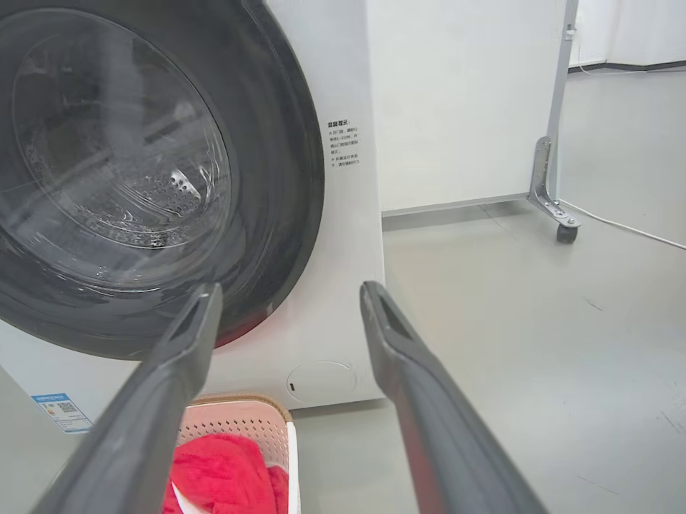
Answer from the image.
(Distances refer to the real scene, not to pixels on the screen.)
Input: Distance of pixel (291, 478) relative to pixel (637, 424)? Answer in a sentence.
Output: Measured point to point, pixel (637, 424) and pixel (291, 478) are 50.8cm apart.
Input: Tell me how far it is between pixel (11, 450) and pixel (34, 129). Answer in a sentence.
Output: Pixel (34, 129) lies at a distance from pixel (11, 450) of about 66.5cm.
Input: I want to know how far pixel (550, 104) is from the camera. Answer in a sentence.
Output: The depth at pixel (550, 104) is 96.8cm.
Input: Work out how far pixel (13, 466) is from pixel (441, 323). Answer in a sentence.
Output: As the crow flies, pixel (13, 466) to pixel (441, 323) is 90.0cm.
Input: distance from camera to pixel (34, 129)? Answer in a sentence.
Output: The camera sees pixel (34, 129) at a depth of 36.5cm.
